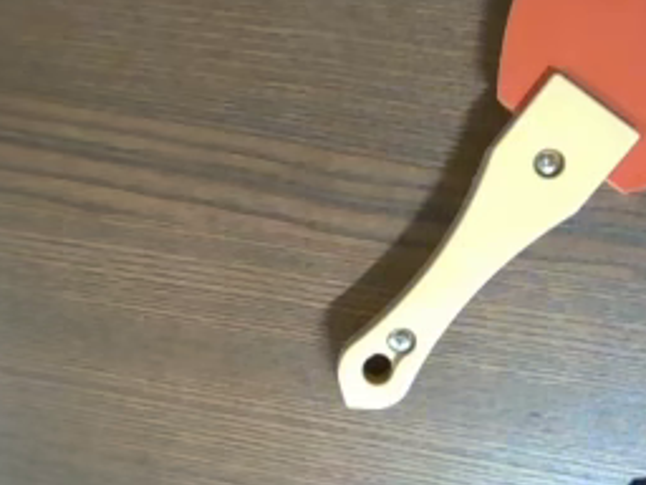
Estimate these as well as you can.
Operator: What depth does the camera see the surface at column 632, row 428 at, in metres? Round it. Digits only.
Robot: 0.30
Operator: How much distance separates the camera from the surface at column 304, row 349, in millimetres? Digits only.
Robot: 303
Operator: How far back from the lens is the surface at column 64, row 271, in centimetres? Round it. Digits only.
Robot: 30
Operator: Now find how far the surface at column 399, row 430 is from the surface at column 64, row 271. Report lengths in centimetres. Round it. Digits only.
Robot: 14
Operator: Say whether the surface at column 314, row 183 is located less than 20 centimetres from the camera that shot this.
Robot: no
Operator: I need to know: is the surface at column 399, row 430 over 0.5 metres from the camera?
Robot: no
